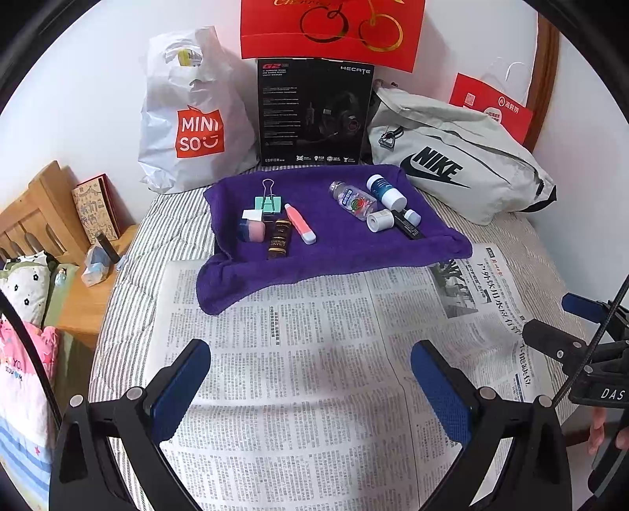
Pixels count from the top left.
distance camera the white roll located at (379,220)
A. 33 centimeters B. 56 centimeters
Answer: A
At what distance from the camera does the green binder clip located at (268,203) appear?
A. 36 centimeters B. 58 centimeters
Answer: A
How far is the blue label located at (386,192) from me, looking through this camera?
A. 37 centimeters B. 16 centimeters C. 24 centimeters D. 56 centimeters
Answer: A
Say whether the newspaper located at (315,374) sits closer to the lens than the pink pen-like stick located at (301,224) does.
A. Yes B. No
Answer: A
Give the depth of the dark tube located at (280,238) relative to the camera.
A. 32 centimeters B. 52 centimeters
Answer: A
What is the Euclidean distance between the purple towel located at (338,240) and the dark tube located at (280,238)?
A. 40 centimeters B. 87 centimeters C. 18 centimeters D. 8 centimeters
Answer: D
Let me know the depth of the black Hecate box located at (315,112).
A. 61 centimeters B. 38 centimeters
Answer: B
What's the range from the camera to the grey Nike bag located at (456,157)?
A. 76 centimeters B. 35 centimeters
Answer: B
